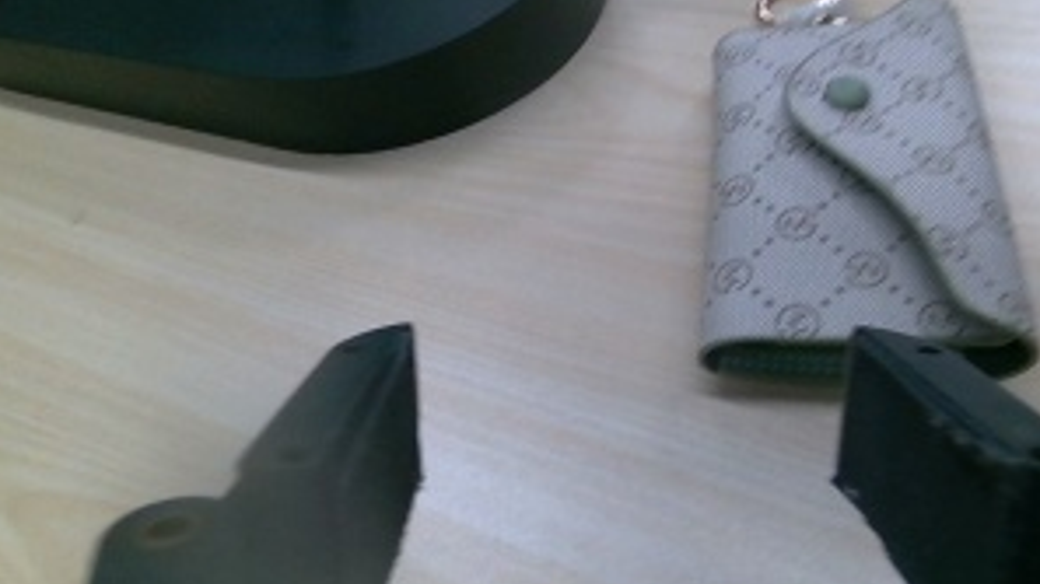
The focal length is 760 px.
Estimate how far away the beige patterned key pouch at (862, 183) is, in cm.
16.0
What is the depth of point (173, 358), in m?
0.202
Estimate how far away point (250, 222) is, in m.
0.227
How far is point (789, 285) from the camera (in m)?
0.159
